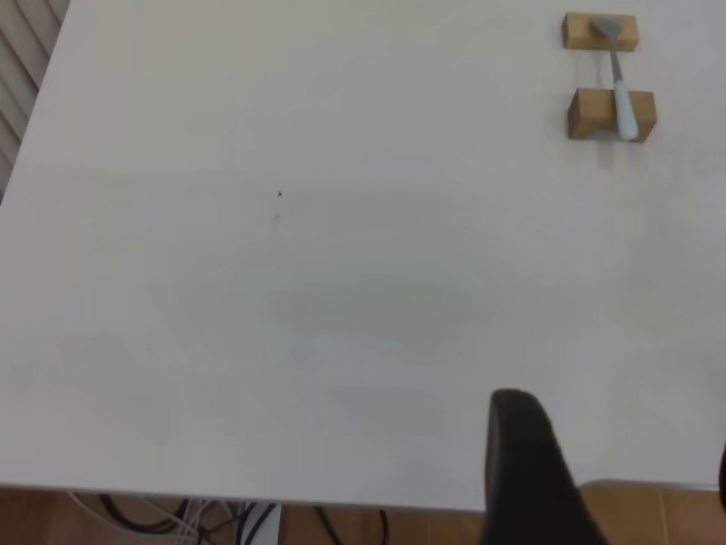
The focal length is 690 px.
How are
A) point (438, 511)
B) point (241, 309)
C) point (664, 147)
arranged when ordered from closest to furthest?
point (438, 511) → point (241, 309) → point (664, 147)

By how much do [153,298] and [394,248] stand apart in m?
0.184

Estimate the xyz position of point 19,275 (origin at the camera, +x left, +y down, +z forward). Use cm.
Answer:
(26.3, -0.4, 52.6)

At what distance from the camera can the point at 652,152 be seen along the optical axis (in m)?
0.576

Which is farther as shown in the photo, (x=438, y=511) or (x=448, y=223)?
(x=448, y=223)

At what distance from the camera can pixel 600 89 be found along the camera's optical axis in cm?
60.5

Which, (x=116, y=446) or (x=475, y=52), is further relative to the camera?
(x=475, y=52)

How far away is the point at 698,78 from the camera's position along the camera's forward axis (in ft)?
2.004

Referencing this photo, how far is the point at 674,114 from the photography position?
0.593 m

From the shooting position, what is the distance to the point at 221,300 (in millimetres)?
516

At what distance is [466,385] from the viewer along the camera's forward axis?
487 mm

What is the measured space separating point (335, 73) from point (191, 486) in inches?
14.34

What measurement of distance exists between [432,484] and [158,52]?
0.440m

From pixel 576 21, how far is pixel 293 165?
286mm

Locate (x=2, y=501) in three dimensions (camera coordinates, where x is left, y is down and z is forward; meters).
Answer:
(0.647, 0.388, 1.233)

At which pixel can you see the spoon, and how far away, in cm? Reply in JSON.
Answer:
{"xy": [618, 85], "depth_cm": 55.8}

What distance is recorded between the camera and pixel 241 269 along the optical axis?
0.528 meters

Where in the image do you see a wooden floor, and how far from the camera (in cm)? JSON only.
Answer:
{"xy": [227, 522], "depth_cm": 117.8}

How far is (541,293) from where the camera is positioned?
0.519 m
